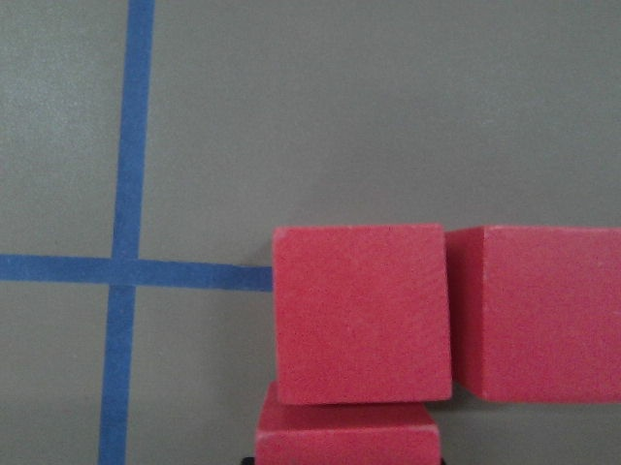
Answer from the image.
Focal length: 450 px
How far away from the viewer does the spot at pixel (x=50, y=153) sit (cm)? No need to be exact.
17

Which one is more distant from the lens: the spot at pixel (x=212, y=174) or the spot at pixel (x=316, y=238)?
spot at pixel (x=212, y=174)

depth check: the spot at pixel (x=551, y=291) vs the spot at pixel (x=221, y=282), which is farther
spot at pixel (x=221, y=282)

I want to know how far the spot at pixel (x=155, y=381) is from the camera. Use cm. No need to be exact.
17

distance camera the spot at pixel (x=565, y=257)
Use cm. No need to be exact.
13

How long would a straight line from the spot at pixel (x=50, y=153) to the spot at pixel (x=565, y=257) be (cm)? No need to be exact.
18

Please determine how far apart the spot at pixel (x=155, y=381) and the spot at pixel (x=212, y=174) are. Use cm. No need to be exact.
8

